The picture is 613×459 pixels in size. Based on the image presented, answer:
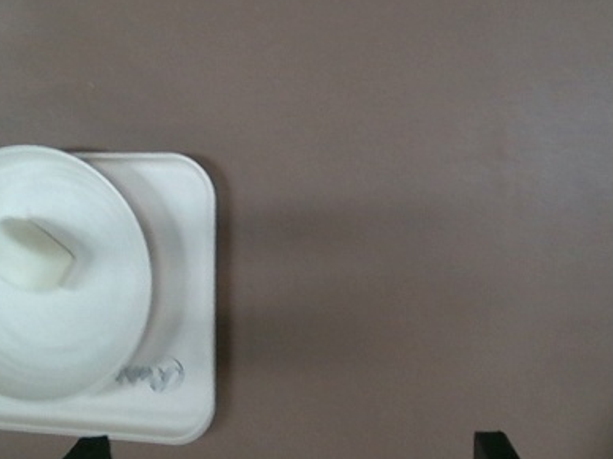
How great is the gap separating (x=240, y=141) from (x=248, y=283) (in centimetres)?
10.7

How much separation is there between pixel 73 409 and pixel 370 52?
0.363m

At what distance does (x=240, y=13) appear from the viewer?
45.3 cm

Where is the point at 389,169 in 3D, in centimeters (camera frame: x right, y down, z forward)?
(6.0, -4.3, 43.7)

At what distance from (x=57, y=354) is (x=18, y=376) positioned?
4.2cm

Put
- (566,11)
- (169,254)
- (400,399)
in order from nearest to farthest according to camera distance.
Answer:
(566,11)
(400,399)
(169,254)

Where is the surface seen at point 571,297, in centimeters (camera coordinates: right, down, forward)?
(18.3, 4.7, 41.5)

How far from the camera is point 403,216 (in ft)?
1.432

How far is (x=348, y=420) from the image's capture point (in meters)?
0.454

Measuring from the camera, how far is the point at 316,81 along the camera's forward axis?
0.444m

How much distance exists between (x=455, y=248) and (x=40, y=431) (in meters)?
0.365

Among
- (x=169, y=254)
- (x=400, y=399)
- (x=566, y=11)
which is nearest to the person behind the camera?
(x=566, y=11)

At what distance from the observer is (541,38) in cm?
40.9

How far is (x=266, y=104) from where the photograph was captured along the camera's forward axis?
17.84 inches

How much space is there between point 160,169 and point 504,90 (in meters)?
0.259

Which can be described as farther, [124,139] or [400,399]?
[124,139]

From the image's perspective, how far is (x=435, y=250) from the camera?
0.433 metres

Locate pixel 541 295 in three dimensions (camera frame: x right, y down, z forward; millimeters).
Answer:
(164, 46, 419)

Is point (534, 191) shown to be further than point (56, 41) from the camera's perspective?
No

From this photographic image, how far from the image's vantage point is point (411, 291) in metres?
0.438

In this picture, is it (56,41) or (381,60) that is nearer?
(381,60)

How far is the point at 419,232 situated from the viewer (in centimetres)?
43.5

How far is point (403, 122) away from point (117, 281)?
25.1 centimetres
